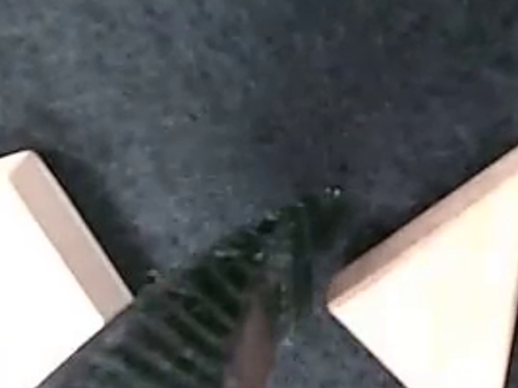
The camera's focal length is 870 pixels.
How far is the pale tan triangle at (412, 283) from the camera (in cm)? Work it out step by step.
True size: about 2.3 cm
Edges: (343, 271), (516, 302)
Size in pixels = sqrt((516 - 343)^2 + (302 - 271)^2) = 176 px
Distance from the camera = focal length * true size / size in pixels = 870 * 2.3 / 176 = 11.4 cm
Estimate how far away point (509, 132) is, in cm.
10.8
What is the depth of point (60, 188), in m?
0.118
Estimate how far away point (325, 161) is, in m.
0.113
